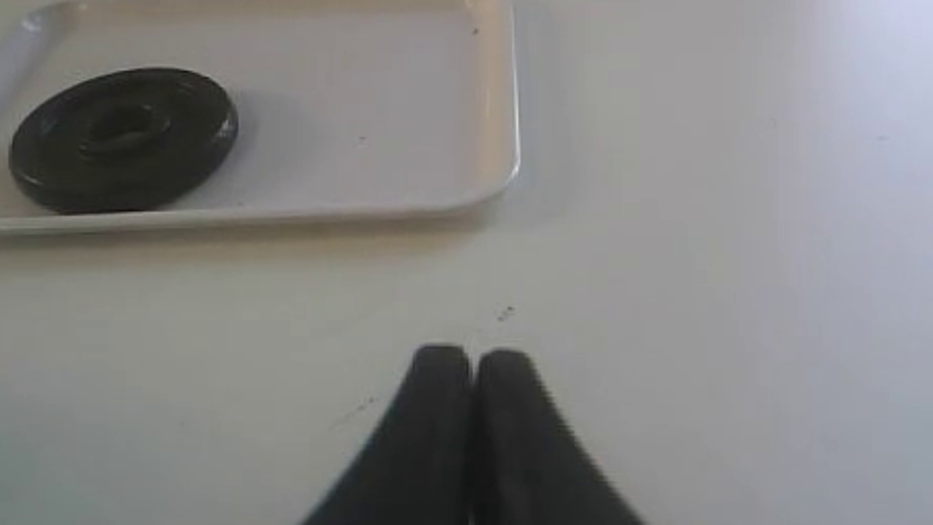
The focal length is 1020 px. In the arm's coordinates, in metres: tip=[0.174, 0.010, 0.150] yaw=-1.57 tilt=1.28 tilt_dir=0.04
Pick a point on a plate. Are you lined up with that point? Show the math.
Plate: pixel (125, 137)
Going straight down, the gripper lands: below the image
Offset right in the image ≈ -0.156 m
Offset up in the image ≈ 0.263 m
Image right, in the arm's axes = (cos(yaw), sin(yaw)) = (cos(-1.57), sin(-1.57)) = (0.001, -1.000)
Image up, in the arm's axes = (-sin(yaw), cos(yaw)) = (1.000, 0.001)
Move = offset right × image right + offset up × image up = -0.156 × (0.001, -1.000) + 0.263 × (1.000, 0.001) = (0.263, 0.156) m
New position = tip + move = (0.174, 0.010) + (0.263, 0.156) = (0.437, 0.166) m
Length of the move = √(0.263² + 0.156²) = 0.306 m
Lined up (within 0.02 m)? 0.306 ≥ 0.02, so no
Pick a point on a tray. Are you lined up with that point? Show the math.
Tray: pixel (415, 86)
Going straight down, the gripper lands: below the image
Offset right in the image ≈ -0.040 m
Offset up in the image ≈ 0.319 m
Image right, in the arm's axes = (cos(yaw), sin(yaw)) = (cos(-1.57), sin(-1.57)) = (0.001, -1.000)
Image up, in the arm's axes = (-sin(yaw), cos(yaw)) = (1.000, 0.001)
Move = offset right × image right + offset up × image up = -0.040 × (0.001, -1.000) + 0.319 × (1.000, 0.001) = (0.319, 0.040) m
New position = tip + move = (0.174, 0.010) + (0.319, 0.040) = (0.493, 0.050) m
Length of the move = √(0.319² + 0.040²) = 0.321 m
Lined up (within 0.02 m)? 0.321 ≥ 0.02, so no
